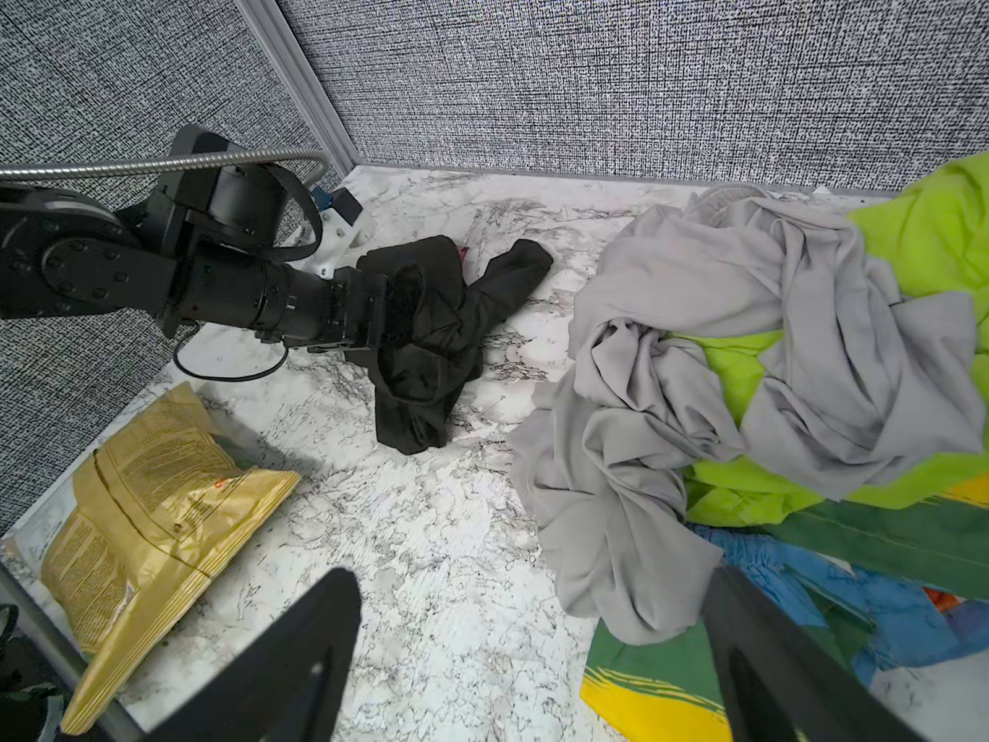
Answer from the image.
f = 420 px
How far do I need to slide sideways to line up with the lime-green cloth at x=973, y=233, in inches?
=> Estimate: 11.6 in to the right.
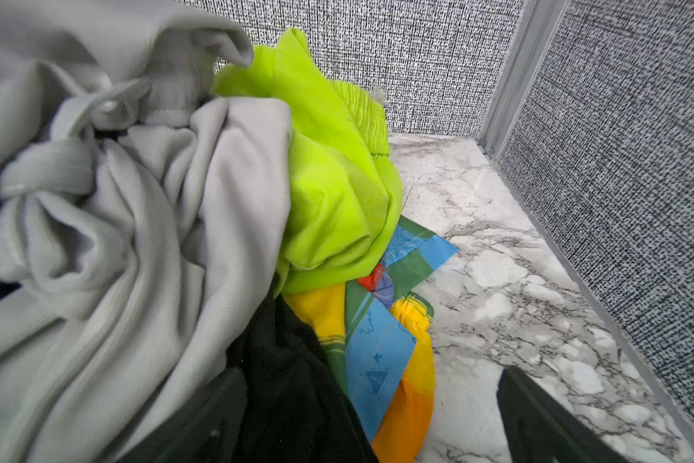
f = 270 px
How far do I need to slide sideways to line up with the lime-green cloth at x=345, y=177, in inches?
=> Estimate: 0.5 in to the left.
